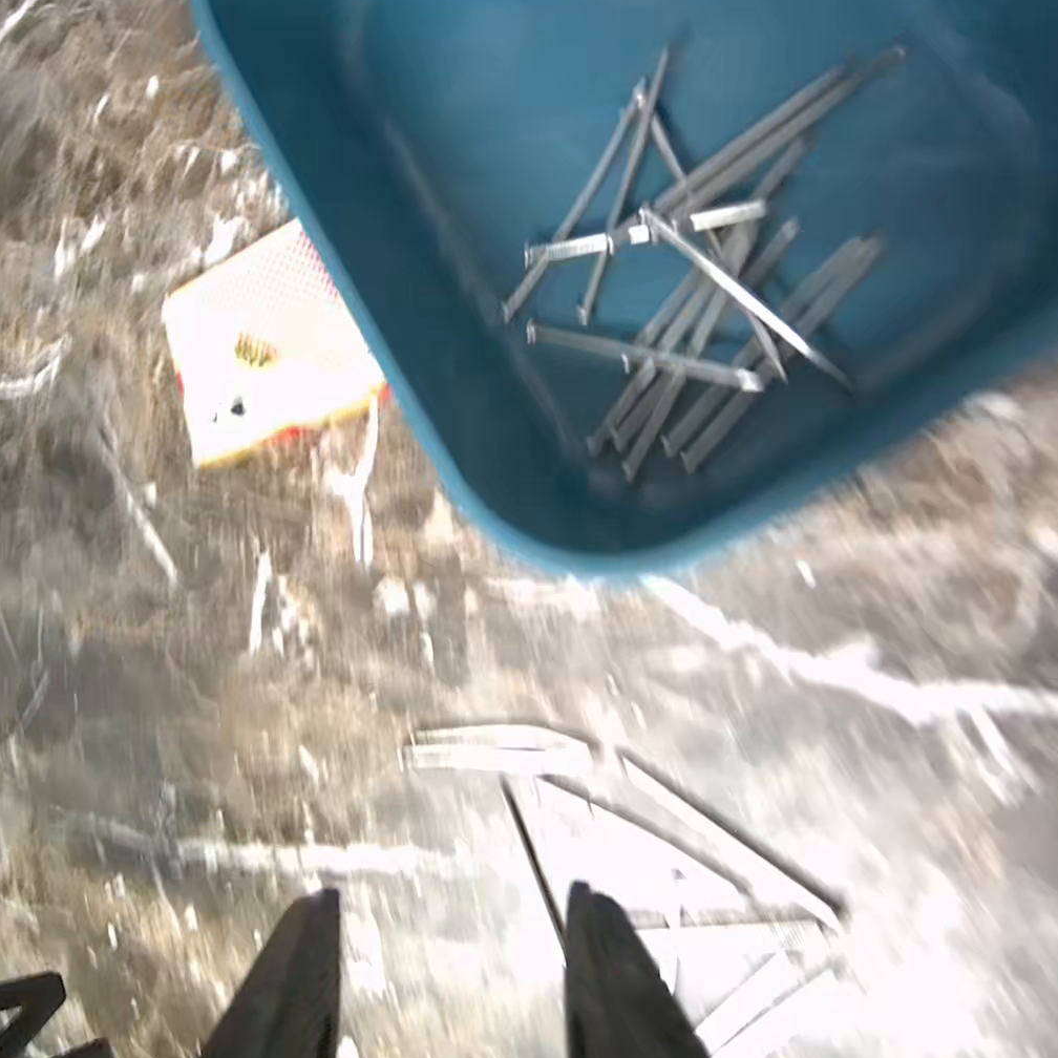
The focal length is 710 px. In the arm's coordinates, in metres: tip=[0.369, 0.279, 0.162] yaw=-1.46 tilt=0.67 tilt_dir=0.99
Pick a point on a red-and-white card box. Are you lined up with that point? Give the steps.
Red-and-white card box: pixel (263, 350)
Going straight down, the gripper lands at: (696, 669)
Gap right in the image: about -0.160 m
Gap up in the image: about 0.102 m
Image right, in the arm's axes = (cos(yaw), sin(yaw)) = (cos(-1.46), sin(-1.46)) = (0.111, -0.994)
Image up, in the arm's axes = (-sin(yaw), cos(yaw)) = (0.994, 0.111)
Move = gap right * image right + gap up * image up = -0.160 * (0.111, -0.994) + 0.102 * (0.994, 0.111) = (0.084, 0.170) m
Goal = tip + move = (0.369, 0.279) + (0.084, 0.170) = (0.453, 0.449) m
Length of the move = sqrt(0.084^2 + 0.170^2) = 0.190 m
Lined up (within 0.02 m)? 0.190 >= 0.02, so no
